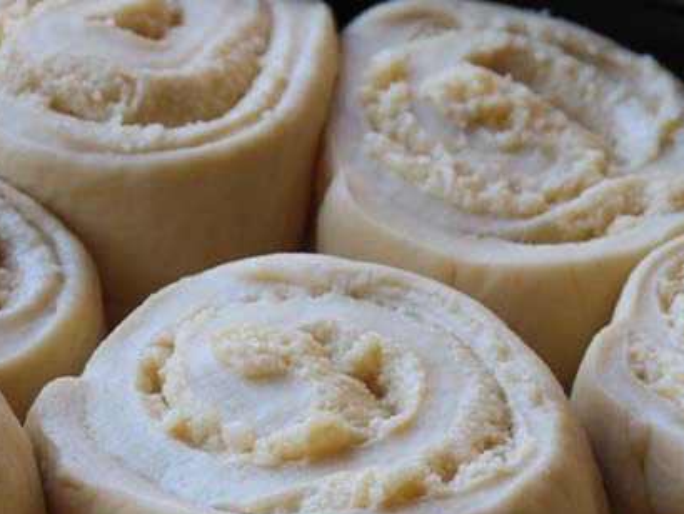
Query: Give me the depth of the pastry roll seen at (322, 439). (Unit: cm) Round it. Just the number.
Result: 37
